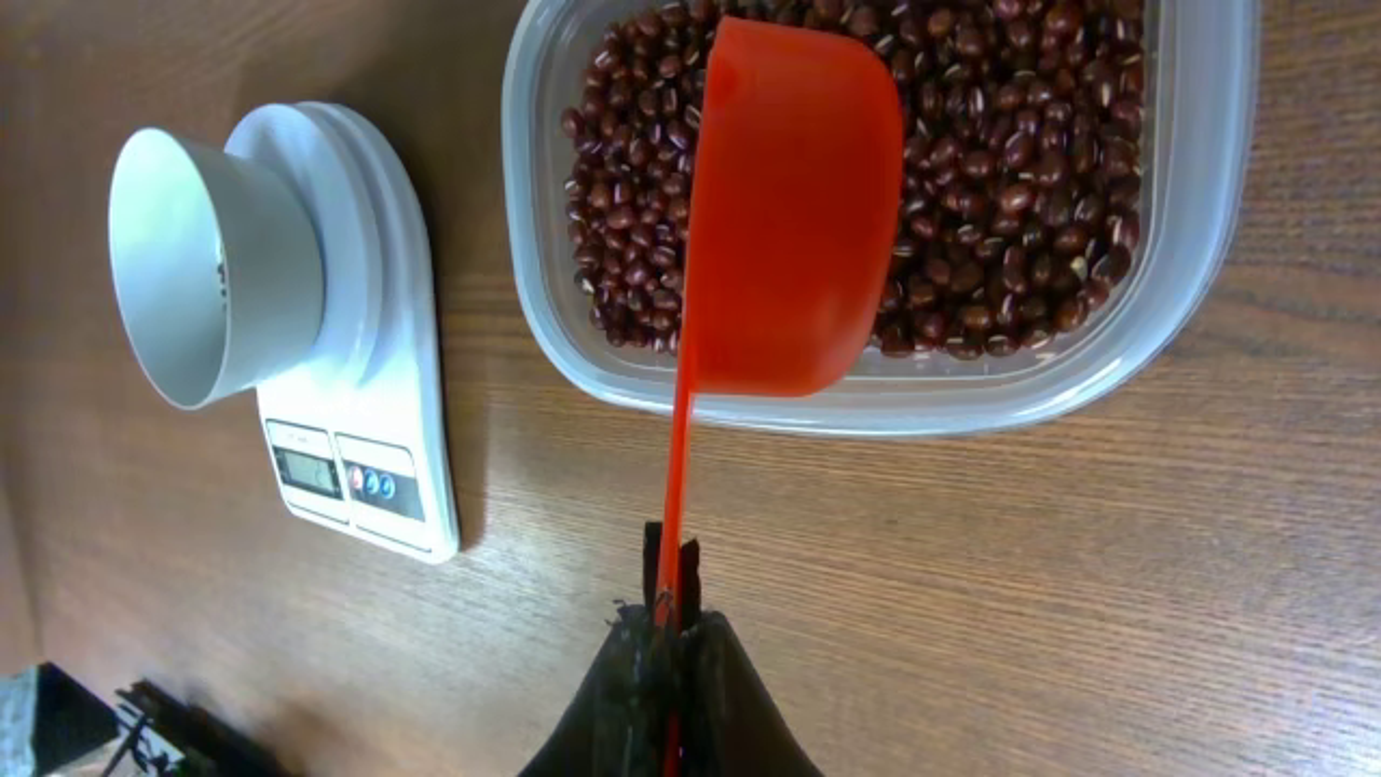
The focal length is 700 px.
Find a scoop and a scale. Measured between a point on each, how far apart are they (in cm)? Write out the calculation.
Scoop: at (799, 152), depth ~ 9.8 cm
Scale: at (352, 421), depth ~ 35.1 cm
Offset in the image plane ~ 19.0 cm
Depth offset = 35.1 - 9.8 = 25.3 cm
Distance = sqrt(offset in the image plane**2 + depth offset**2) = sqrt(19.0**2 + 25.3**2) = 31.6 cm
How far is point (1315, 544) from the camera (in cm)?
16.5
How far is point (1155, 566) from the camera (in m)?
0.185
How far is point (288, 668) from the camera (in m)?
0.490
